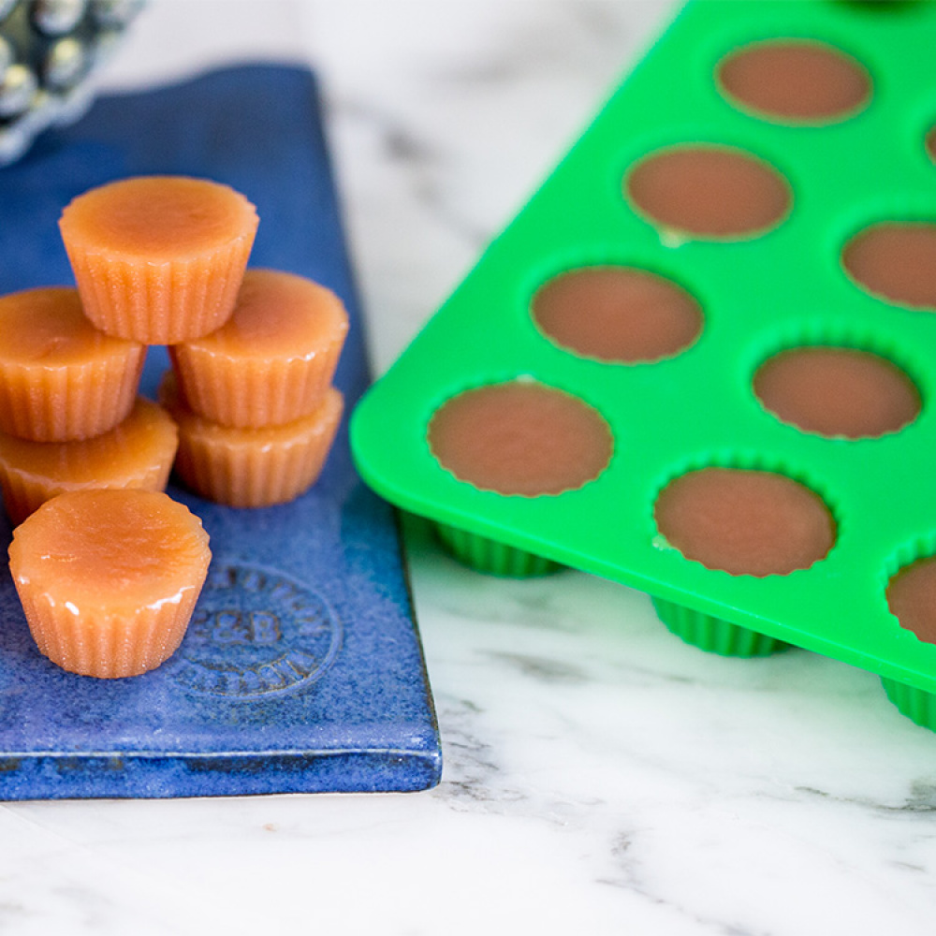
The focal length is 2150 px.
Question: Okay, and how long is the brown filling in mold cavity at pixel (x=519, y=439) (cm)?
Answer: 3.2 cm

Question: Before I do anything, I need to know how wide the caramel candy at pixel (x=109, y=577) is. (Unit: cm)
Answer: 3.0 cm

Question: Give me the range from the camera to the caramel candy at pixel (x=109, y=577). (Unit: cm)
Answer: 32.7 cm

